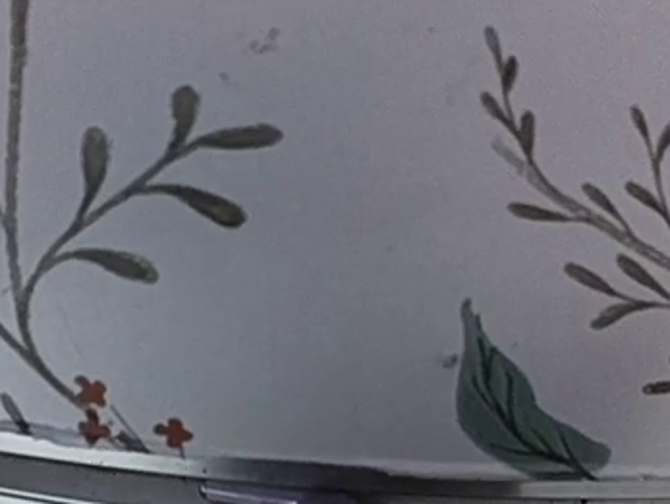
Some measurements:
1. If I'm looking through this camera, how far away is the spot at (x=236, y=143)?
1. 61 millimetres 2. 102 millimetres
1.
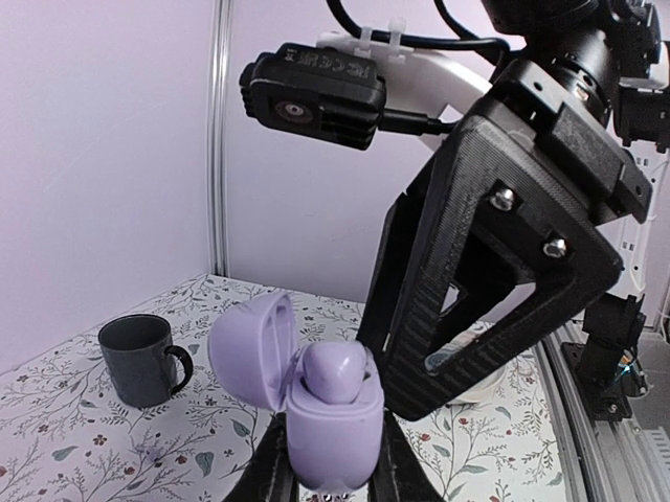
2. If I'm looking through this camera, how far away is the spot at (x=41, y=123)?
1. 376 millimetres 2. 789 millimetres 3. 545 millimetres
1.
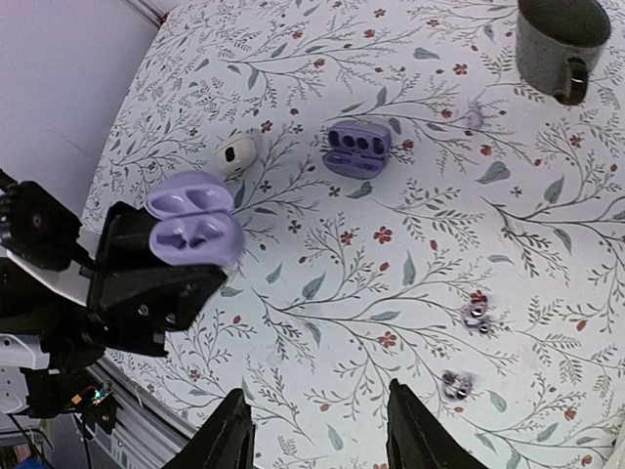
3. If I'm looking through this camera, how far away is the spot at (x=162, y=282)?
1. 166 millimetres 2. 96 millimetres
1.
